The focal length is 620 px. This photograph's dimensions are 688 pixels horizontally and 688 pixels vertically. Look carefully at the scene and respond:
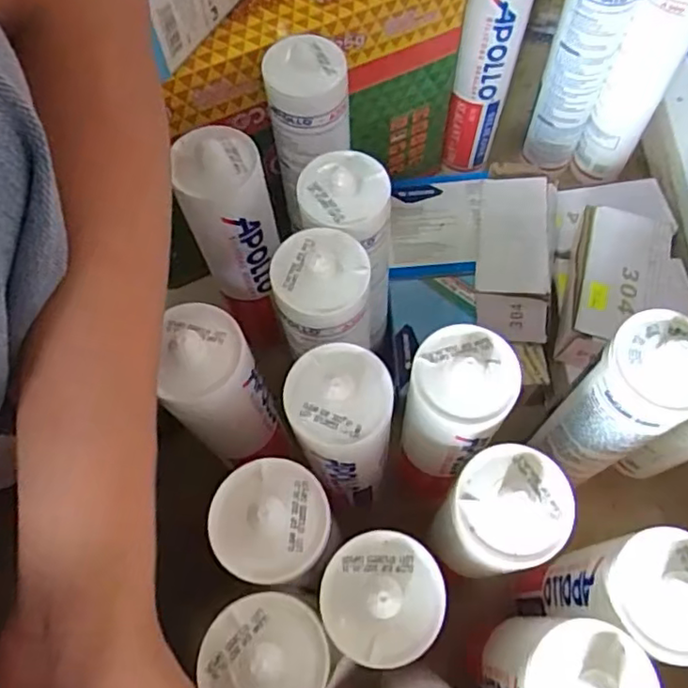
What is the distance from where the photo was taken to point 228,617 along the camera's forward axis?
243 mm

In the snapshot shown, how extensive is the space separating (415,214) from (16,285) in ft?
1.16

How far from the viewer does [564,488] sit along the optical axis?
0.848 ft

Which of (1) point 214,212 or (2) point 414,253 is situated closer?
(1) point 214,212

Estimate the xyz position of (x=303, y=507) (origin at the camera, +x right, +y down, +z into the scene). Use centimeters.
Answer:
(-1.6, 6.7, 25.9)

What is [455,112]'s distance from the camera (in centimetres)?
50.4

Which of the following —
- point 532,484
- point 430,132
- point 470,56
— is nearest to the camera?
point 532,484

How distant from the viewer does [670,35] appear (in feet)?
1.36

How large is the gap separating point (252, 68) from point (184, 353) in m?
0.20

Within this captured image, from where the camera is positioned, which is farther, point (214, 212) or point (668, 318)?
point (214, 212)

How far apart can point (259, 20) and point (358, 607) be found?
33.2 centimetres

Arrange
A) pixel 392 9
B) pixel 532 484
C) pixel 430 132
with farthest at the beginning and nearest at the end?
pixel 430 132
pixel 392 9
pixel 532 484

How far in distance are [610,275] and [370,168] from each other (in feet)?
0.65

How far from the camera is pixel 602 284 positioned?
1.343 feet

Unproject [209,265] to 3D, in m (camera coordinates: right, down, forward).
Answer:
(-0.084, -0.049, 0.391)

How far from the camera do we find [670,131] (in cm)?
51.9

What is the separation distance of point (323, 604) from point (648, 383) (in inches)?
6.53

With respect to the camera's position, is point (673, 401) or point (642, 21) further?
point (642, 21)

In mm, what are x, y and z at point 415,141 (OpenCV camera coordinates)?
(61, -172, 516)

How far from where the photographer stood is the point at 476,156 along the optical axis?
54.4 centimetres

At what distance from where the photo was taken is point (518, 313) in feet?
1.36

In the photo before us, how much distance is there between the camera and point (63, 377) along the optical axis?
21.7 centimetres

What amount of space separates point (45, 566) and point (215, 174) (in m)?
0.20
